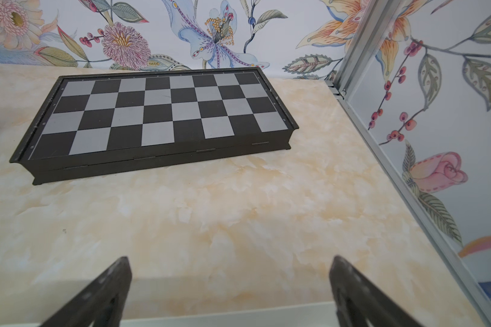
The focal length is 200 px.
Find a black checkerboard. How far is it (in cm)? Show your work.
Pixel: (122, 113)
Endpoints: (42, 121), (269, 95)
Apparent size = sqrt((269 - 42)**2 + (121 - 95)**2) = 228 px
Physical size ~ 29.6 cm
Distance = focal length * physical size / apparent size = 200 * 29.6 / 228 = 26.0 cm
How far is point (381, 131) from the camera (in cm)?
38.1
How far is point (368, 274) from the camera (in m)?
0.195
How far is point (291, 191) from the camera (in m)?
0.250
